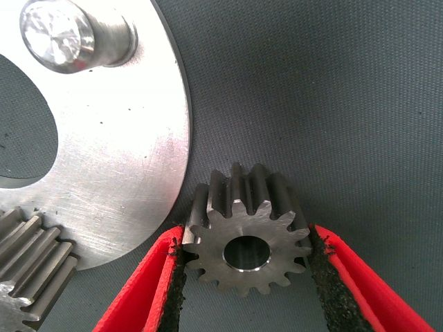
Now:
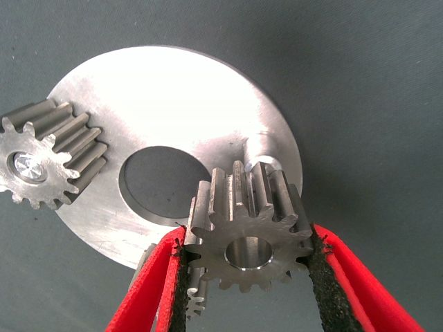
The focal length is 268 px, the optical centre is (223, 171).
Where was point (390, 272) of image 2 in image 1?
hidden
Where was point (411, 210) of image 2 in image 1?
[368, 163]
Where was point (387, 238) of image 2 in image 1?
[337, 209]
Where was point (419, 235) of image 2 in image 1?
[381, 204]
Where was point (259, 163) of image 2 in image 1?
moved
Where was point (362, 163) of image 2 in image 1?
[286, 78]
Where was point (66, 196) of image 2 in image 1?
out of view
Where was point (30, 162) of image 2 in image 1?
out of view
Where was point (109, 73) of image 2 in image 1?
out of view
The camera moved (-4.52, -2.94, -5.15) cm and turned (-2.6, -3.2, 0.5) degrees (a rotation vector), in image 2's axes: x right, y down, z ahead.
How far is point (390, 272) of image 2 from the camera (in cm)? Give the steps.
Same point in image 1: hidden, so can't triangulate
Depth ~ 17.0 cm
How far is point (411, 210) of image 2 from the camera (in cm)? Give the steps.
Same point in image 1: (368, 163)
Lens distortion: small
With the camera's turn undone = (368, 163) rotated by (2.6, 3.2, -0.5) degrees = (388, 149)
Shift in y = 149 - 210 = -61 px
Pixels from centre = 149 - 171 = -22 px
Depth = (focal length * move down - pixels from centre * move ahead) / shift = (268 * (-2.94) - (-22) * (-5.15)) / (-61) = (-787.92 - 113.3) / (-61) = -901.22 / (-61) = 14.8 cm
